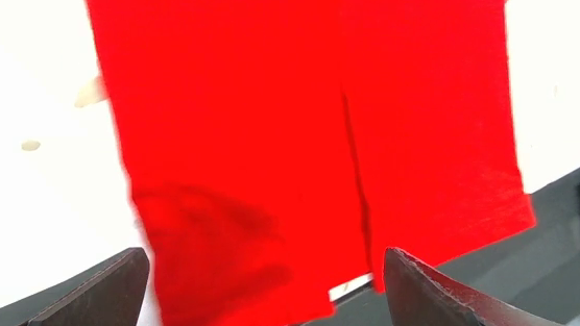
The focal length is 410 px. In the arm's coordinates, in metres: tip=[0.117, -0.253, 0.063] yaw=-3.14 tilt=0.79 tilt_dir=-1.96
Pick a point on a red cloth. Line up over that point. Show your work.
Red cloth: at (308, 88)
Going straight down, the gripper lands at: (227, 227)
Gap right in the image ≈ 0.042 m
Gap up in the image ≈ 0.068 m
Image right, in the arm's axes = (cos(yaw), sin(yaw)) = (cos(-3.14), sin(-3.14)) = (-1.000, -0.002)
Image up, in the arm's axes = (-sin(yaw), cos(yaw)) = (0.002, -1.000)
Move = gap right · image right + gap up · image up = 0.042 · (-1.000, -0.002) + 0.068 · (0.002, -1.000) = (-0.042, -0.068) m
Target = tip + move = (0.117, -0.253) + (-0.042, -0.068) = (0.075, -0.321) m
Length of the move = √((-0.042)² + (-0.068)²) = 0.080 m
Lined up to begin with (within 0.02 m)? 0.080 ≥ 0.02, so no
